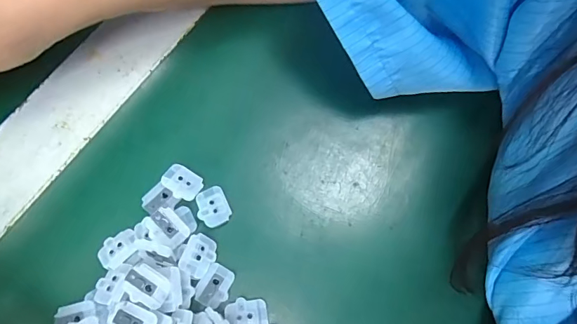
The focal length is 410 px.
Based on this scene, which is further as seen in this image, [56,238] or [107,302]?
[56,238]

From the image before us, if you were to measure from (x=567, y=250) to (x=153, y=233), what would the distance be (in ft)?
0.622

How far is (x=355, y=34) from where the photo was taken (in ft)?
0.698

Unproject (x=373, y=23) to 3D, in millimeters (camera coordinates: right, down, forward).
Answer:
(44, -71, 210)

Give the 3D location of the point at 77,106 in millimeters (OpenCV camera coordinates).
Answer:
(-126, -33, 245)

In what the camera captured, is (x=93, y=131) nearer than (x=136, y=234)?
No

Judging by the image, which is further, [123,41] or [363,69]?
[123,41]

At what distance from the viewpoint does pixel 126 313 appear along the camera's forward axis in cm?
19.3

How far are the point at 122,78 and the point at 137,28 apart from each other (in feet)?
0.121

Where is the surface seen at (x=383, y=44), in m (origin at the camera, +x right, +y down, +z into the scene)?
(0.050, -0.062, 0.216)

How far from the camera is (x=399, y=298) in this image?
0.223 meters

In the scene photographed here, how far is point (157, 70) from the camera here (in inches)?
10.11

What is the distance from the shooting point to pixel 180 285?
20.9cm

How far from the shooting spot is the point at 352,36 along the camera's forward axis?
213 millimetres

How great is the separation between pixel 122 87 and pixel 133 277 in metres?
0.118

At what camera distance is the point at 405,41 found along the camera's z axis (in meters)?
0.216

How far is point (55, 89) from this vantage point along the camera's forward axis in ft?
0.814

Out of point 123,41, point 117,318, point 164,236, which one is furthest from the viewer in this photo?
point 123,41

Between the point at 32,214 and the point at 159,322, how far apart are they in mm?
98

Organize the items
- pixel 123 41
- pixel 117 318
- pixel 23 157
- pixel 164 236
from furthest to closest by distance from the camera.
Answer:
1. pixel 123 41
2. pixel 23 157
3. pixel 164 236
4. pixel 117 318

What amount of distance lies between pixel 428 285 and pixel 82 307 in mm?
179

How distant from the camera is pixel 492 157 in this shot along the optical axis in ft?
0.779

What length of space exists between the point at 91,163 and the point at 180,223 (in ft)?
0.226
